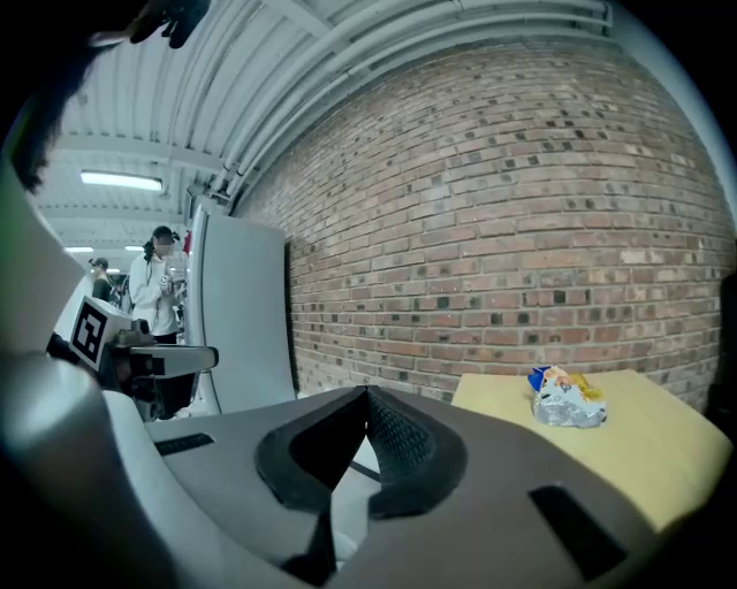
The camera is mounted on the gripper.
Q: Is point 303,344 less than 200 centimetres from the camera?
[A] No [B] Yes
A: B
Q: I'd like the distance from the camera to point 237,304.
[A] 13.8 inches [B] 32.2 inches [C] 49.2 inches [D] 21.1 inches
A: B
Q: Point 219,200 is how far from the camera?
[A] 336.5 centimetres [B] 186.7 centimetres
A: B
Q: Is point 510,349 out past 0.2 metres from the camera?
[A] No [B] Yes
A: B
